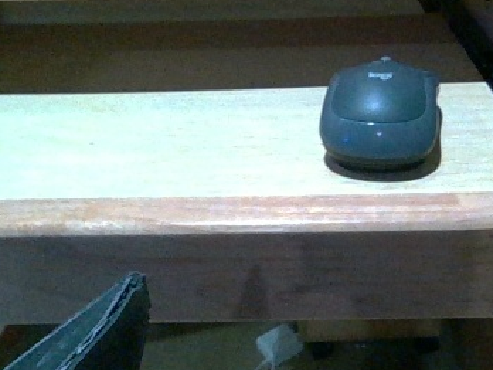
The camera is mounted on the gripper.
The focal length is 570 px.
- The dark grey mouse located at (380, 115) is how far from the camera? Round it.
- 25 centimetres
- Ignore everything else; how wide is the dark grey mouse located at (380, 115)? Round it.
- 6 centimetres
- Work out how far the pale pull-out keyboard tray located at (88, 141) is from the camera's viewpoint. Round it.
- 30 centimetres
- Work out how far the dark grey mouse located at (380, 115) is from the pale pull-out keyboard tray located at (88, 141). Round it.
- 16 centimetres
